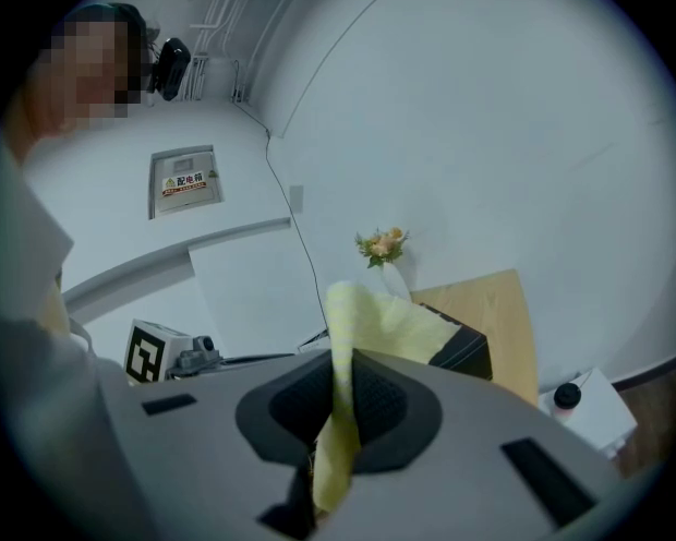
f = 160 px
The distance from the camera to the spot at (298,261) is 1108 mm.
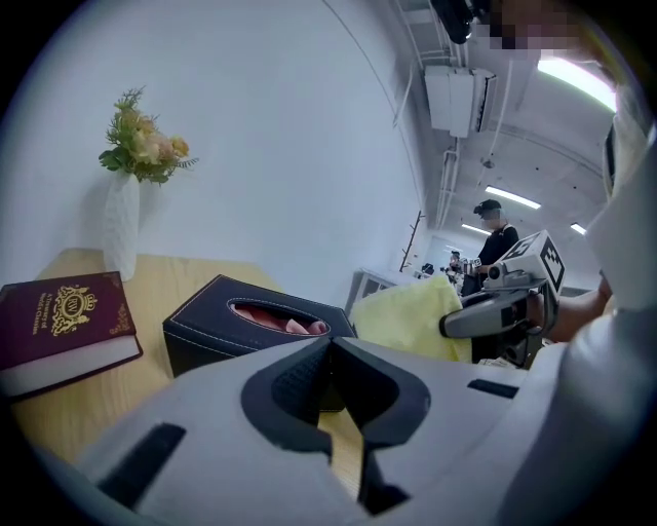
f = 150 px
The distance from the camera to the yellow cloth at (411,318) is 143 mm.
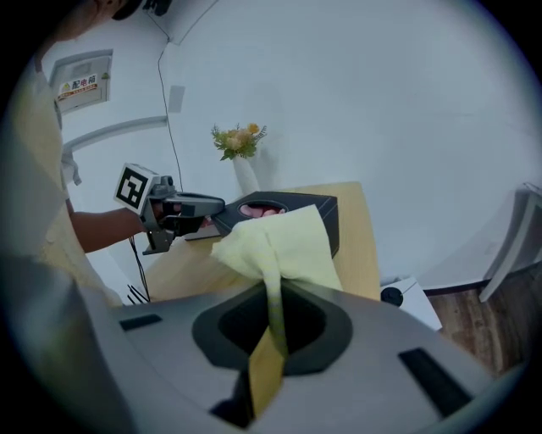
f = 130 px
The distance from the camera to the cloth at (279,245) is 107 mm.
